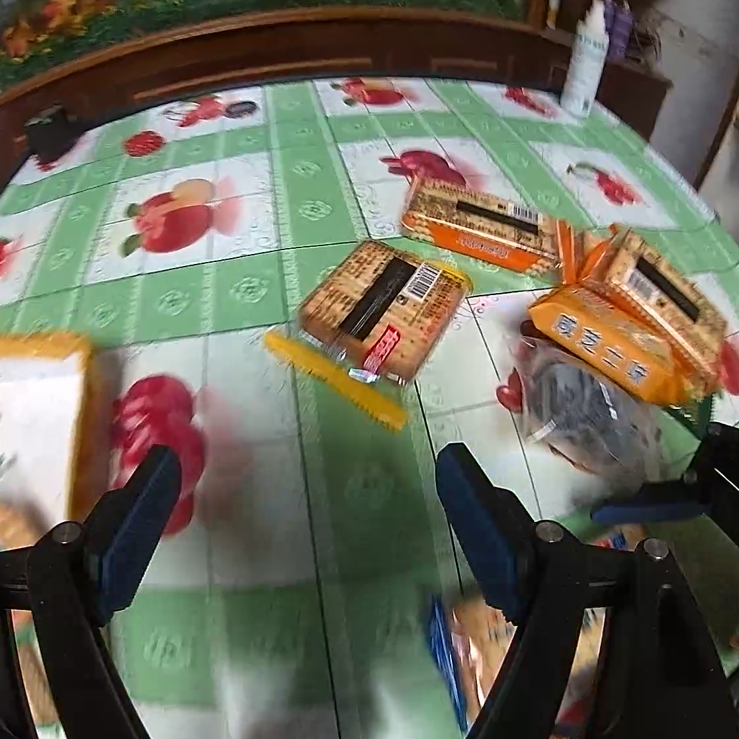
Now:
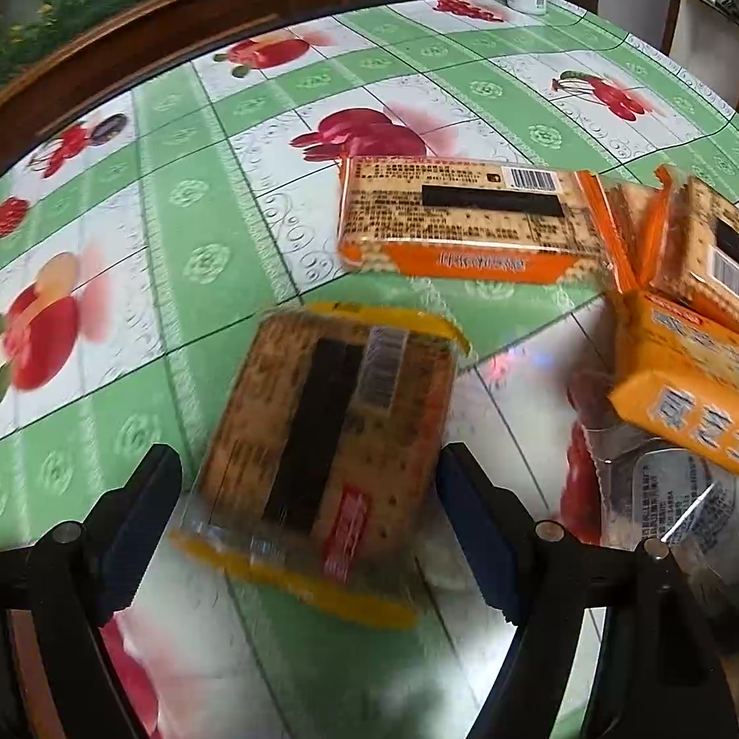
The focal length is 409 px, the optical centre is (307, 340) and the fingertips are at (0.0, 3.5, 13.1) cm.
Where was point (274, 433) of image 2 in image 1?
[356, 292]
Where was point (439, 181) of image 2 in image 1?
[468, 200]
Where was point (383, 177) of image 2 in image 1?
[436, 189]
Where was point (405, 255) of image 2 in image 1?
[439, 232]
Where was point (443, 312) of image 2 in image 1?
[454, 269]
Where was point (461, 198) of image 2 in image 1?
[479, 212]
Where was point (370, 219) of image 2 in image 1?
[424, 207]
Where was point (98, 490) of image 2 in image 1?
[209, 315]
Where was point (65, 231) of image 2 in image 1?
[202, 166]
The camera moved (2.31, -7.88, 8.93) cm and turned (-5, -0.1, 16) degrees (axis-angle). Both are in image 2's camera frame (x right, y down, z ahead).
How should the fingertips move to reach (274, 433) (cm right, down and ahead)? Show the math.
Match in image 1: (356, 292)
Lens distortion: small
Without the rotation = (356, 292) rotated by (5, 0.1, -16) degrees = (337, 244)
Shift in y = 244 - 433 = -189 px
Pixels from centre = 244 - 340 = -96 px
Depth = (focal length · move down - pixels from centre · move ahead) / shift = (409 · (-7.88) - (-96) · 8.93) / (-189) = (-3222.92 - (-857.28)) / (-189) = -2365.64 / (-189) = 12.5 cm
Right of the camera = (x - centre x) · depth / focal length = (274 - 307) · 12.5 / 409 = -1.0 cm
Down from the camera = (y - centre y) · depth / focal length = (433 - 340) · 12.5 / 409 = 2.8 cm
From the fingertips = (right, down, depth) - fingertips = (-1.0, 2.8, 12.5) - (0.0, 3.5, 13.1) = (-1.0, -0.7, -0.6) cm
Would closing now pinch that exact spot? yes
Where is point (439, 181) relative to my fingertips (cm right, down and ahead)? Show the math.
Match in image 1: (468, 200)
Lens distortion: too large to triangulate
Depth by eye ≈ 15.4 cm
Right of the camera ≈ 5.5 cm
Down from the camera ≈ -6.6 cm
From the fingertips = (right, down, depth) - fingertips = (5.5, -6.6, 15.4) - (0.0, 3.5, 13.1) = (5.5, -10.1, 2.3) cm
Would closing now pinch that exact spot? no
